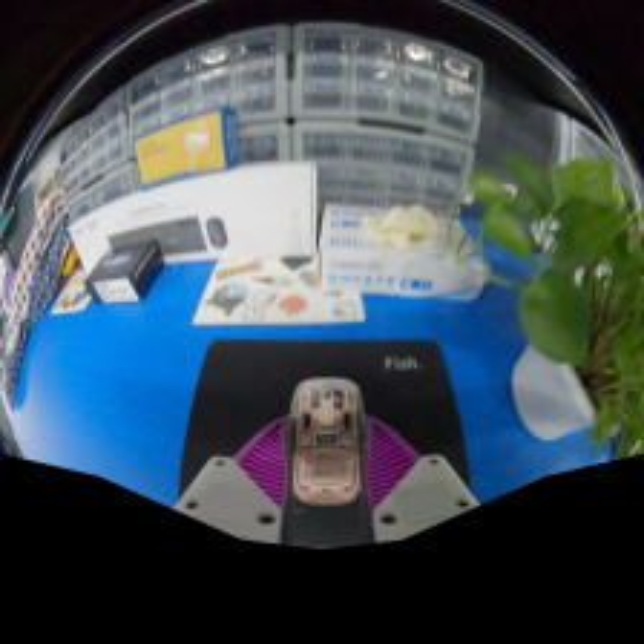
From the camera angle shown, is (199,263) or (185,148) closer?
(185,148)

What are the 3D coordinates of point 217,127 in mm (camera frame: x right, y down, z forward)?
(-129, -235, 215)

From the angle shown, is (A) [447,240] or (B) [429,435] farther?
(A) [447,240]

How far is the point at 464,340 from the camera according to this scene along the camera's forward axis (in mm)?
270

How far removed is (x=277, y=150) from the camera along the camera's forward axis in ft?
0.981

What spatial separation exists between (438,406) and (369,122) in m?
0.368

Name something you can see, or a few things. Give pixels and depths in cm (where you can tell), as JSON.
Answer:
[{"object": "black mouse mat", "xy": [346, 372], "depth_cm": 24.4}, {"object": "green plant", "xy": [576, 274]}, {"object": "blue bench", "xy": [116, 389], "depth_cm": 21.6}, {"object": "white box", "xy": [202, 211], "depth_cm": 30.5}]

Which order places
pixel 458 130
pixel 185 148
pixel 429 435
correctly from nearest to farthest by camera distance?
1. pixel 429 435
2. pixel 185 148
3. pixel 458 130

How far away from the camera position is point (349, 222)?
306mm

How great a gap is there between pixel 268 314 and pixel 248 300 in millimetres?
39

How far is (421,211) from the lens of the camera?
28.2 centimetres

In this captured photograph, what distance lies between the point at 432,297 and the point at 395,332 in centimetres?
8.6

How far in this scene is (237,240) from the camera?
345 mm

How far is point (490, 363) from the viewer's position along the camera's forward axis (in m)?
0.246

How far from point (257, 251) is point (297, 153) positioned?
0.161 m

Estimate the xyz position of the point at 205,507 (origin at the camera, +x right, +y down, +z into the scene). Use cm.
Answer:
(-4.2, 6.7, 6.3)

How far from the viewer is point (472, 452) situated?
182 millimetres

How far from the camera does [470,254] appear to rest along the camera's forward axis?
0.918 ft
